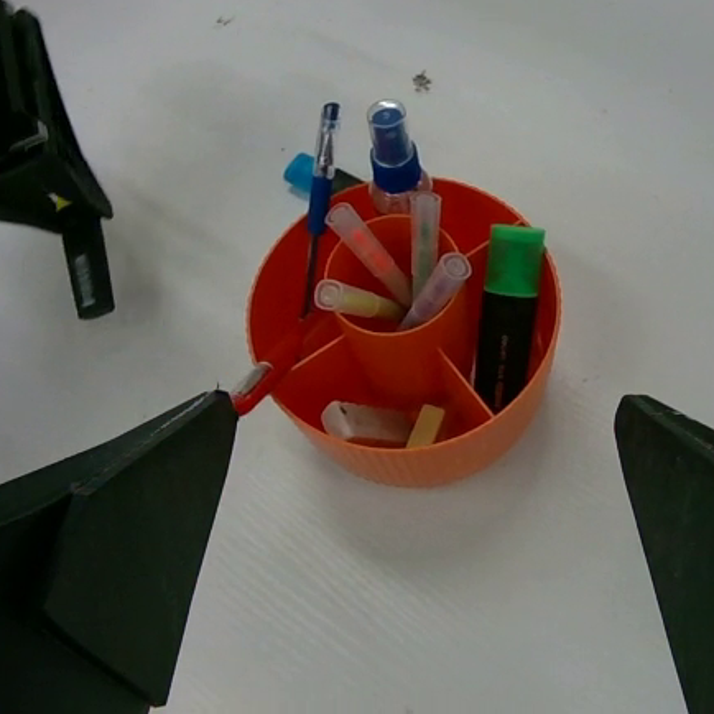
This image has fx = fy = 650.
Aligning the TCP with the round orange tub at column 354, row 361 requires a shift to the left.
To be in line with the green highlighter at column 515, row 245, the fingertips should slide 4.4 centimeters to the right.
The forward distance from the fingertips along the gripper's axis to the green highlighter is 14.3 centimeters.
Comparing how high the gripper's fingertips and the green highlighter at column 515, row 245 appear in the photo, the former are lower.
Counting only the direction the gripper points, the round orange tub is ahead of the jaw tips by 10.5 centimeters.
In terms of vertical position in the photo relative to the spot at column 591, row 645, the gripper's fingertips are further up.
